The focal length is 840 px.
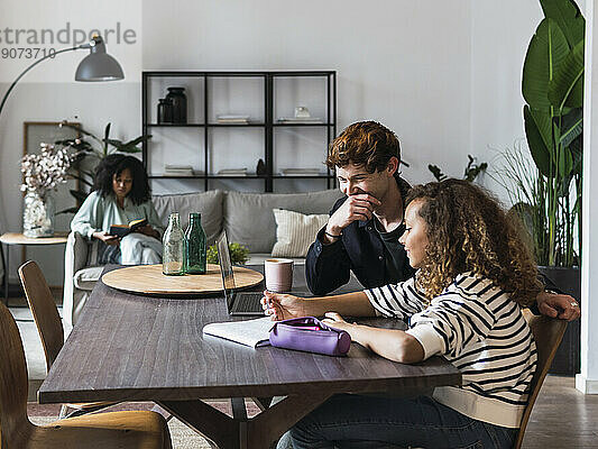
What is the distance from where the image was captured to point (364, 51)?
681cm

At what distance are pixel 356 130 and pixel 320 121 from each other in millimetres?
4177

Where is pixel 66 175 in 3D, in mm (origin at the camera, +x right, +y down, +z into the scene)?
(-1729, -363, 6300)

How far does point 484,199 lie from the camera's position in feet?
6.45

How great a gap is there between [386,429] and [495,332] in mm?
315

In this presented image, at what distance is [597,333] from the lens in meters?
4.10

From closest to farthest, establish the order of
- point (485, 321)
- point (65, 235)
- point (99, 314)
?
point (485, 321) < point (99, 314) < point (65, 235)

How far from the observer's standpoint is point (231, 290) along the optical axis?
2354mm

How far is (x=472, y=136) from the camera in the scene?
6.82 m

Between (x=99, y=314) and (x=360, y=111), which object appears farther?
(x=360, y=111)

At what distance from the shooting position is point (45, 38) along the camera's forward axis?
22.1 feet

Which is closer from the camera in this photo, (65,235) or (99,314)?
(99,314)

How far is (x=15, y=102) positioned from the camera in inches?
265

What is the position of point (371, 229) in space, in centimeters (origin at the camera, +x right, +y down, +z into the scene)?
(23, 2, 266)

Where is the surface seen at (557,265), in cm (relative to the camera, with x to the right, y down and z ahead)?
(137, 22, 446)

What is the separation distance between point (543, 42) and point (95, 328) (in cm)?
327

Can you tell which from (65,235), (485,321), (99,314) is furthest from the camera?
(65,235)

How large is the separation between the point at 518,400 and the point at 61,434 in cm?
110

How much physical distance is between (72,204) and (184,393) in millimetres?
5526

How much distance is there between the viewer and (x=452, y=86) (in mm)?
6848

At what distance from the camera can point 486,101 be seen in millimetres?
6400

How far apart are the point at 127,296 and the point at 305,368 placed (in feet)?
3.18
